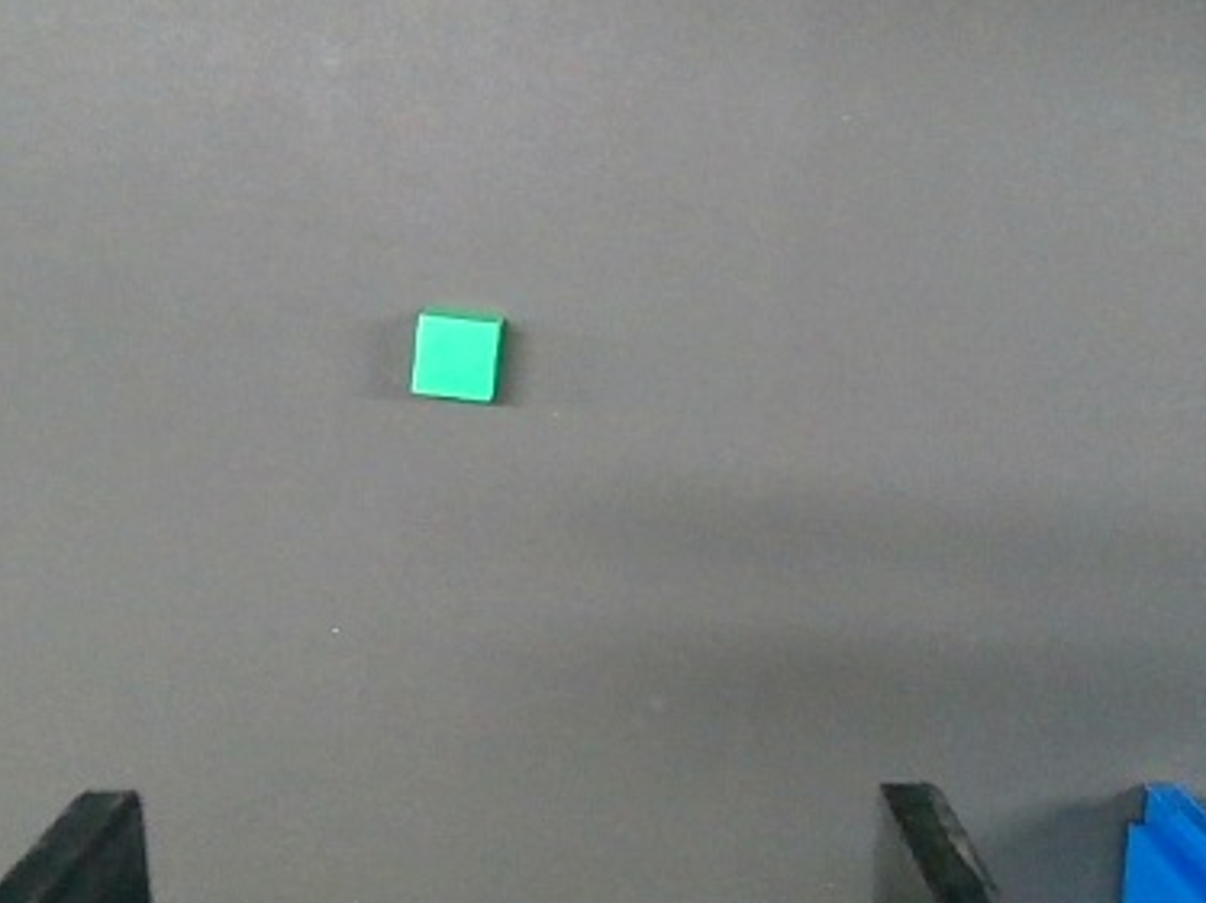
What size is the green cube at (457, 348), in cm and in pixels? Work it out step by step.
True size: about 3.7 cm
Edges: (453, 397), (461, 313)
Size in pixels = sqrt((461 - 453)^2 + (397 - 313)^2) = 84 px
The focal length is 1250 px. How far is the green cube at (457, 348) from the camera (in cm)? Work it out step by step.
Depth = focal length * true size / size in pixels = 1250 * 3.7 / 84 = 55.1 cm
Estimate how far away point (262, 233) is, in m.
0.576
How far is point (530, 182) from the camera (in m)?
0.573
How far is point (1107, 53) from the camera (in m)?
0.567
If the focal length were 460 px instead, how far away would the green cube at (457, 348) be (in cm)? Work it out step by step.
Depth = focal length * true size / size in pixels = 460 * 3.7 / 84 = 20.3 cm
